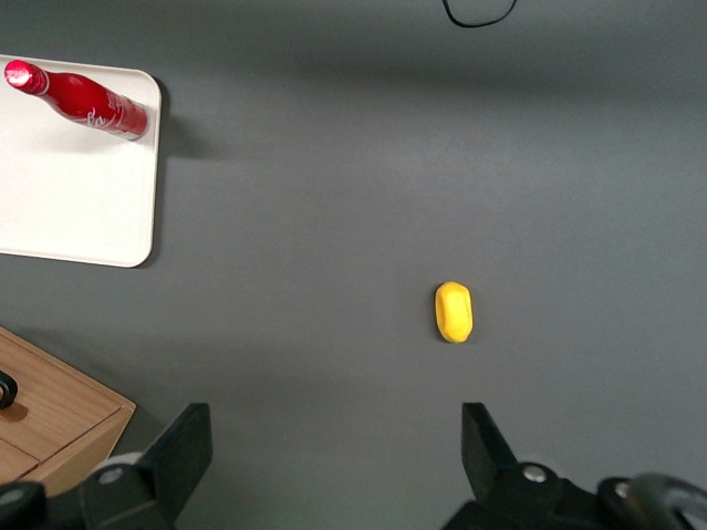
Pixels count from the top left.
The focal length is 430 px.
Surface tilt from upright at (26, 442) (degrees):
0 deg
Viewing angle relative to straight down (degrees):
6 deg
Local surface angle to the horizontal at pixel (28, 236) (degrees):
0 deg
